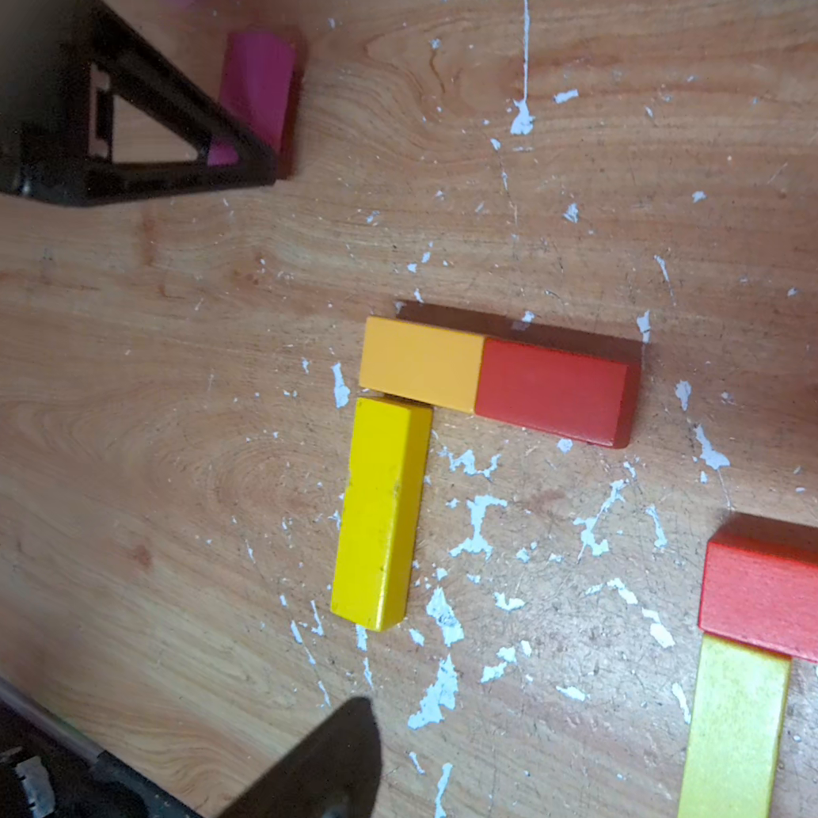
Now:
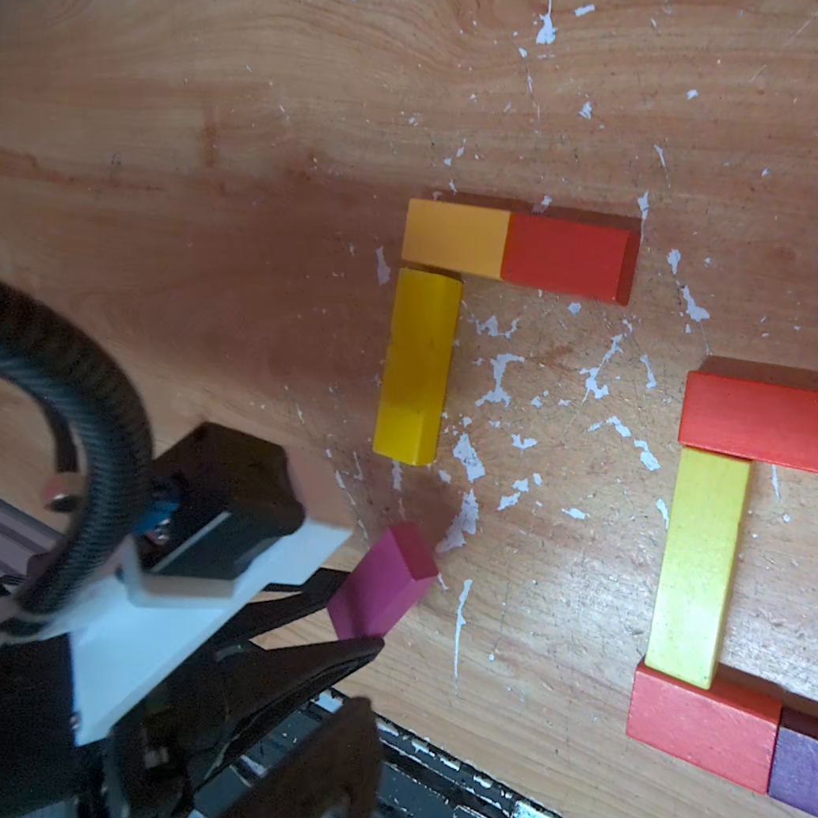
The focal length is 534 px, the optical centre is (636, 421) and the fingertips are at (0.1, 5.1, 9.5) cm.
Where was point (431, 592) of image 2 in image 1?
[405, 774]
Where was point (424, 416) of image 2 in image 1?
[389, 573]
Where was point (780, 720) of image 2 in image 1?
out of view
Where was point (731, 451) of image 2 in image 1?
[764, 643]
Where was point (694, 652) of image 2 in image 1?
out of view
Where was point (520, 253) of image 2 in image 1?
[497, 386]
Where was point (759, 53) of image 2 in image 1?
[778, 149]
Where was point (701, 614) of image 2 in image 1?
out of view
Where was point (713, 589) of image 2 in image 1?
[749, 808]
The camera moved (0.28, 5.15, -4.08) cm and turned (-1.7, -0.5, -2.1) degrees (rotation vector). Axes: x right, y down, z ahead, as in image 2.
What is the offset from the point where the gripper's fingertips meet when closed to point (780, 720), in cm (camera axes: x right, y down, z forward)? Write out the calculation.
In image 1: out of view, so can't triangulate
Estimated depth ≈ 21.1 cm
Right of the camera ≈ 5.7 cm
Down from the camera ≈ 11.0 cm
From the fingertips = (right, down, depth) − fingertips = (5.7, 11.0, 21.1) − (0.1, 5.1, 9.5) = (5.6, 5.9, 11.6) cm
Would closing now pinch that exact spot? no
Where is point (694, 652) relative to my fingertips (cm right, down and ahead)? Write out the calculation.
In image 1: out of view, so can't triangulate
Estimated depth ≈ 22.0 cm
Right of the camera ≈ 2.4 cm
Down from the camera ≈ 8.9 cm
From the fingertips = (right, down, depth) − fingertips = (2.4, 8.9, 22.0) − (0.1, 5.1, 9.5) = (2.3, 3.8, 12.5) cm
Would closing now pinch that exact spot? no
